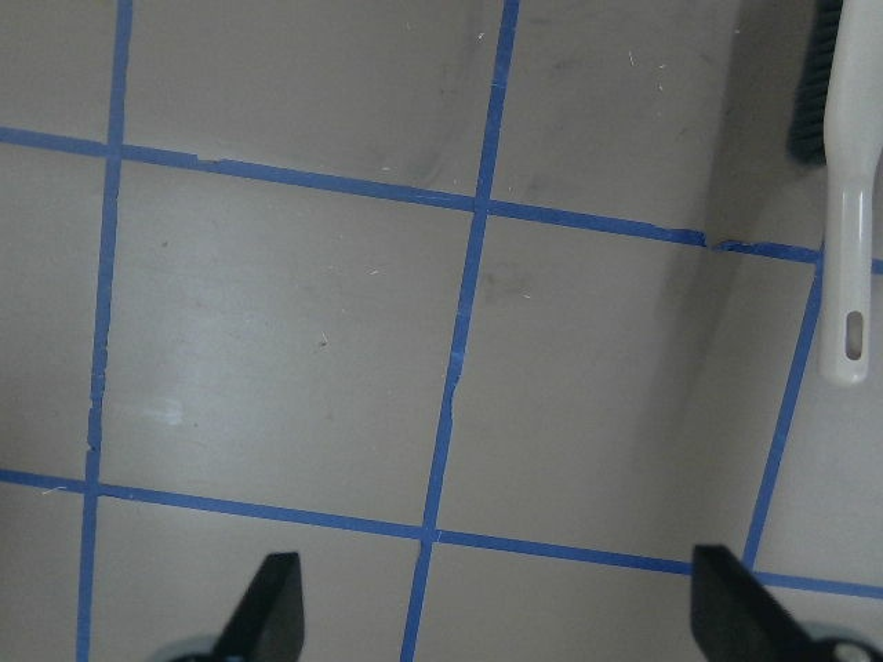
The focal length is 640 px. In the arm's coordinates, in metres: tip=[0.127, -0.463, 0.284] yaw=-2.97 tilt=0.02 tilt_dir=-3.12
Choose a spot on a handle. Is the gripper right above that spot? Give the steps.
Handle: at (847, 231)
Spot straight below the gripper: (458, 372)
Offset right in the image ≈ 0.221 m
Offset up in the image ≈ 0.090 m
Image right, in the arm's axes = (cos(yaw), sin(yaw)) = (cos(-2.97), sin(-2.97)) = (-0.985, -0.171)
Image up, in the arm's axes = (-sin(yaw), cos(yaw)) = (0.171, -0.985)
Move = offset right × image right + offset up × image up = 0.221 × (-0.985, -0.171) + 0.090 × (0.171, -0.985) = (-0.202, -0.126) m
Goal = tip + move = (0.127, -0.463) + (-0.202, -0.126) = (-0.075, -0.589) m
Distance to move = √((-0.202)² + (-0.126)²) = 0.238 m
Lined up (within 0.02 m)? 0.238 ≥ 0.02, so no
